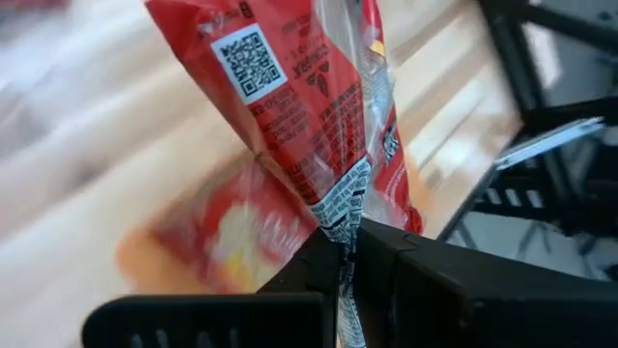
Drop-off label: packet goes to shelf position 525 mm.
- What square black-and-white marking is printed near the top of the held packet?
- It is a QR code.
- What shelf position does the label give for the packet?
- The label gives a shelf position of 525 mm.
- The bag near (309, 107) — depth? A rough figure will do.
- I'd estimate 9 cm.
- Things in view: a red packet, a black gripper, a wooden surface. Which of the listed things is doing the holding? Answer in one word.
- Gripper
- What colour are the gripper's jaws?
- Black
